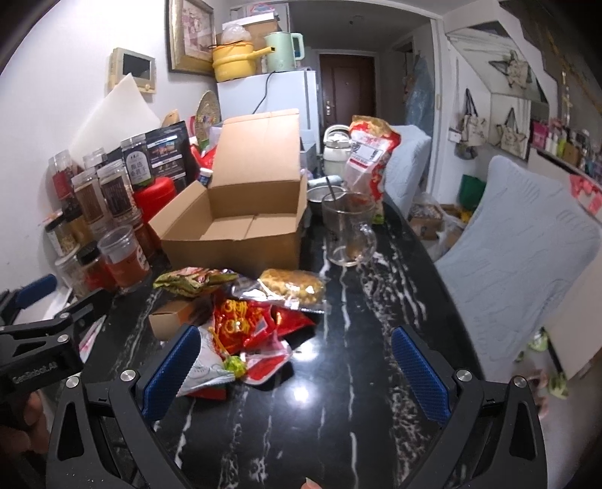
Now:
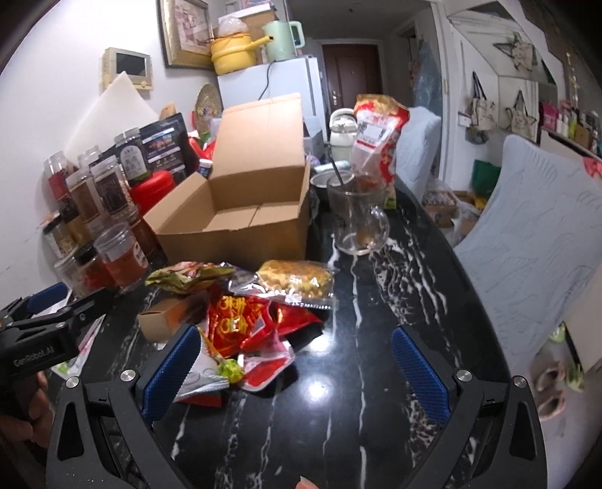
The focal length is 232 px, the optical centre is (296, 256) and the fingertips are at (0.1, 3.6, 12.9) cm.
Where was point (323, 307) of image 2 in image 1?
[317, 311]
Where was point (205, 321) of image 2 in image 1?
[210, 321]
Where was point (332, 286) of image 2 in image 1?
[323, 293]
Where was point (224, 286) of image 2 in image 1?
[226, 291]
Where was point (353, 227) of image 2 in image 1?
[343, 240]
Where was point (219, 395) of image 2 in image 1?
[224, 388]
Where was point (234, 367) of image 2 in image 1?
[238, 362]
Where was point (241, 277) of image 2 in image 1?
[242, 283]
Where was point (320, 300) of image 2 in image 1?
[315, 305]
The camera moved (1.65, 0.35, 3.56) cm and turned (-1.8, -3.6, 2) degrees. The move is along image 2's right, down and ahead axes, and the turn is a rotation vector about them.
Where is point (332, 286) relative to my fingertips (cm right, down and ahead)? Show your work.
Match in image 1: (323, 293)
Lens distortion: small
With the camera's turn undone = (323, 293) rotated by (1.8, 3.6, -2) degrees = (339, 285)
Disparity in x = 339 - 332 = 7 px, too small to triangulate
Depth by eye: about 25.8 cm
Right of the camera = (x - centre x) * depth / focal length = (332 - 296) * 25.8 / 232 = 4.0 cm
Down from the camera = (y - centre y) * depth / focal length = (286 - 256) * 25.8 / 232 = 3.3 cm
From the fingertips = (right, down, depth) - fingertips = (4.0, 3.3, 25.8) - (0.1, 3.6, 12.9) = (3.9, -0.3, 12.9) cm
Would closing now pinch that exact spot? no
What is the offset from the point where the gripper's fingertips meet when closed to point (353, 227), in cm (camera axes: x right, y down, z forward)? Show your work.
Match in image 1: (343, 240)
Lens distortion: small
With the camera's turn undone = (343, 240) rotated by (1.8, 3.6, -2) degrees = (358, 230)
Disparity in x = 358 - 353 = 5 px, too small to triangulate
Depth by eye: about 32.0 cm
Right of the camera: about 8.0 cm
Down from the camera: about -4.2 cm
From the fingertips = (right, down, depth) - fingertips = (8.0, -4.2, 32.0) - (0.1, 3.6, 12.9) = (7.9, -7.8, 19.1) cm
Would closing now pinch that exact spot? no
